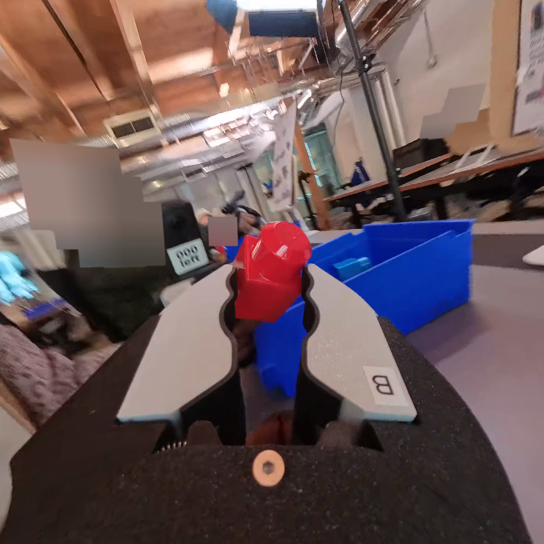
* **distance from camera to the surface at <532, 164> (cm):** 137.6
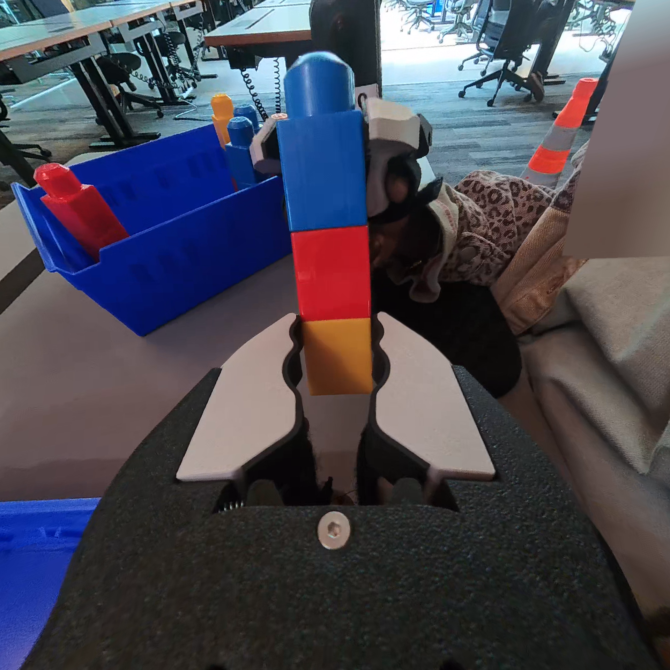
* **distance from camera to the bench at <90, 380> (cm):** 26.9
